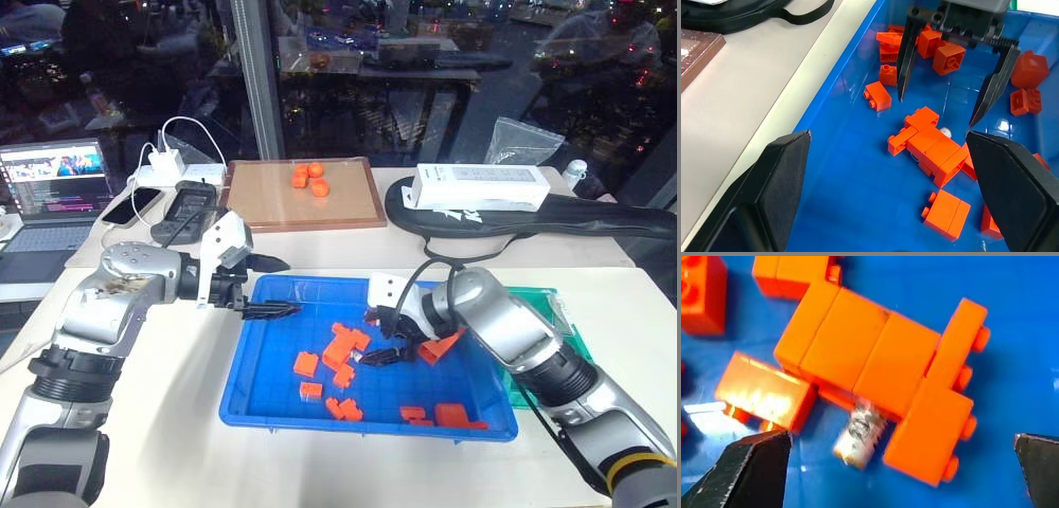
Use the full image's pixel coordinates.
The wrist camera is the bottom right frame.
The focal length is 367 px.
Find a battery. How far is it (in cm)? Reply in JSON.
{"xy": [858, 432], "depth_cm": 11.7}
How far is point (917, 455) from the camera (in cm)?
10.9
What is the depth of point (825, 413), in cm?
13.3
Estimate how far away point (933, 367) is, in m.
0.111
